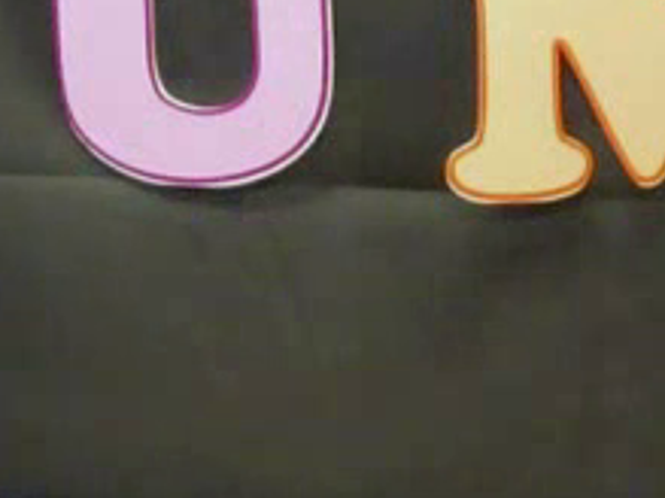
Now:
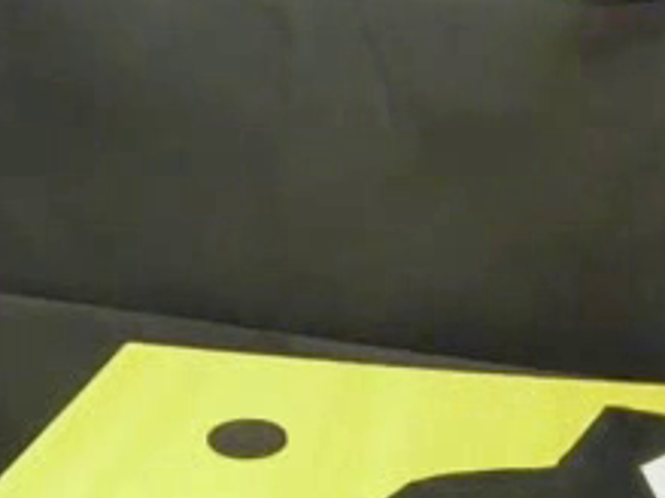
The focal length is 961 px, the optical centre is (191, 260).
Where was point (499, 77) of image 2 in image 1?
[406, 294]
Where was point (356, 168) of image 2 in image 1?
[266, 381]
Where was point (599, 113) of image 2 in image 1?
[503, 324]
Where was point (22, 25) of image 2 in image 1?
out of view
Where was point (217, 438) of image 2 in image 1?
out of view
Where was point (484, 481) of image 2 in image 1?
out of view
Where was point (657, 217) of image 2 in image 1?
[563, 423]
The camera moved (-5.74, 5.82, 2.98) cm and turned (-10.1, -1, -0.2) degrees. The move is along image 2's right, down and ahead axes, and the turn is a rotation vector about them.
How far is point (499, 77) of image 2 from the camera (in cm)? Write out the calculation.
Match in image 1: (406, 294)
Lens distortion: too large to triangulate
Depth by eye ≈ 70.0 cm
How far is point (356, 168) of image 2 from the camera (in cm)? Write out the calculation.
Match in image 1: (266, 381)
Lens distortion: too large to triangulate
Depth by eye ≈ 76.2 cm
